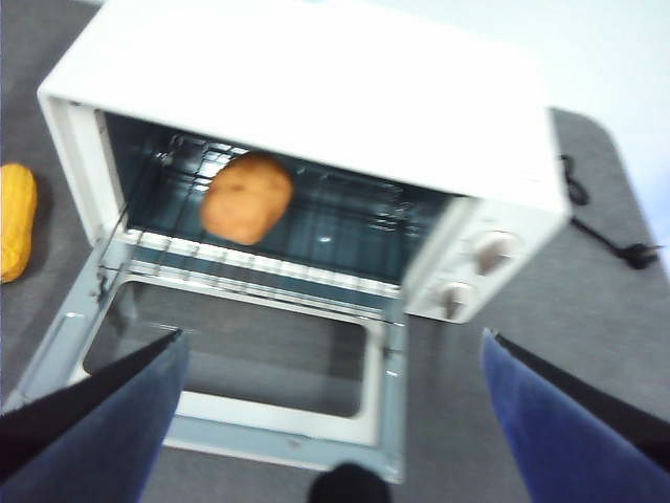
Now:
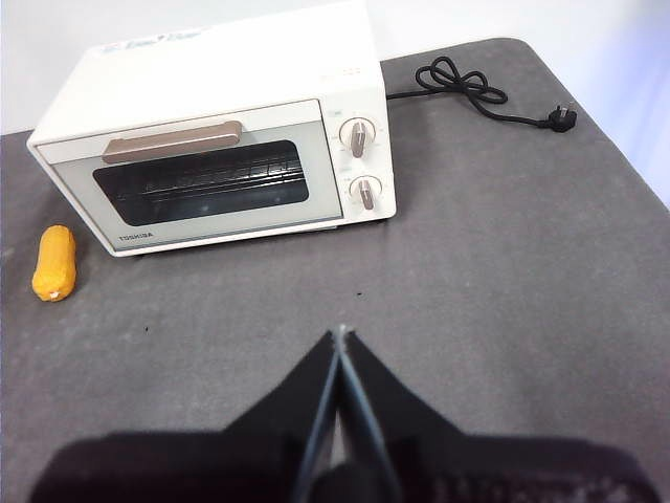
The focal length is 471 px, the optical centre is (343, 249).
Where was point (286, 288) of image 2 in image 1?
[312, 372]
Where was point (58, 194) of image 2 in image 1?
[24, 105]
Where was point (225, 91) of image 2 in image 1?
[357, 130]
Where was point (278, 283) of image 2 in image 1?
[304, 361]
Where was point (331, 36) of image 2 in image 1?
[496, 97]
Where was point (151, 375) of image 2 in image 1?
hidden
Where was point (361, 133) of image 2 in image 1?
[504, 256]
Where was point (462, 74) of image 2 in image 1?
hidden
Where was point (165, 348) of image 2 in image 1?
hidden
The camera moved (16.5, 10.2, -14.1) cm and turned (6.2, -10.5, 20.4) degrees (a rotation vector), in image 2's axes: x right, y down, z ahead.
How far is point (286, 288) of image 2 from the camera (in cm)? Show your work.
Same point in image 1: (312, 372)
Lens distortion: small
Without the rotation = (312, 372) rotated by (-6.2, 10.5, -20.4) degrees = (454, 417)
Disparity in x = 454 - 286 = 168 px
Pixels from centre = 454 - 343 = 111 px
Depth = (focal length * move right - pixels from centre * move ahead) / disparity = (471 * 16.5 - 111 * (-14.1)) / 168 = (7771.5 - (-1565.1)) / 168 = 9336.6 / 168 = 55.6 cm
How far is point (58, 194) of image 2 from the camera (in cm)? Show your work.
Same point in image 1: (24, 105)
Lens distortion: small
Without the rotation = (24, 105) rotated by (-6.2, 10.5, -20.4) degrees = (122, 261)
Disparity in y = 261 - 194 = 67 px
Pixels from centre = 261 - 249 = 12 px
Depth = (focal length * move down - pixels from centre * move ahead) / disparity = (471 * 10.2 - 12 * (-14.1)) / 67 = (4804.2 - (-169.2)) / 67 = 4973.4 / 67 = 74.2 cm
